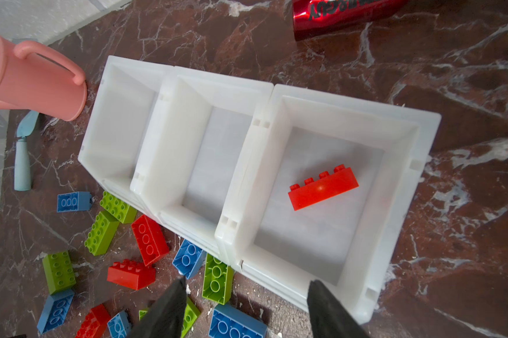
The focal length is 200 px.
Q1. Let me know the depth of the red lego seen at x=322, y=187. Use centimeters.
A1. 19.3 centimeters.

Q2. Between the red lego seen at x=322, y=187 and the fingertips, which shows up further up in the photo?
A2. The red lego seen at x=322, y=187.

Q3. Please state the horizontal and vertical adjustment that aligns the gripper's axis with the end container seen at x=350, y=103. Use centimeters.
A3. 8.4 centimeters to the right; 6.6 centimeters up.

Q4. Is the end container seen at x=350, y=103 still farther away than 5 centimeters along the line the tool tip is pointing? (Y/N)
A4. Y.

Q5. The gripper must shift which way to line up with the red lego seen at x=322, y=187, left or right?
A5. Right.

